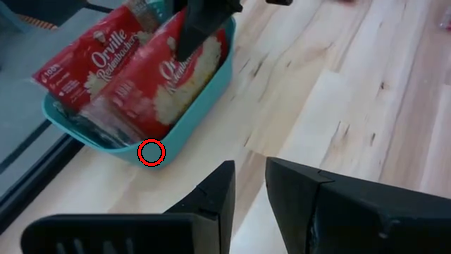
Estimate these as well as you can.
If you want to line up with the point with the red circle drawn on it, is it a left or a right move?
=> Left
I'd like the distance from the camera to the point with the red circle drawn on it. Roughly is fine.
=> Roughly 22cm
